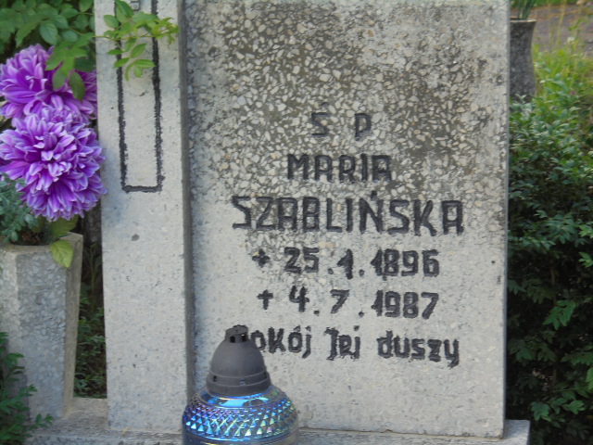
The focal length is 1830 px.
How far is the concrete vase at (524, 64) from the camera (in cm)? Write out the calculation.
Edge pixels: (526, 19), (525, 100)
Physical size ≈ 20.8 cm
Apparent size = √((526 - 525)² + (100 - 19)²) = 81 px
Distance from the camera = focal length · physical size / apparent size = 1830 · 20.8 / 81 = 469.9 cm
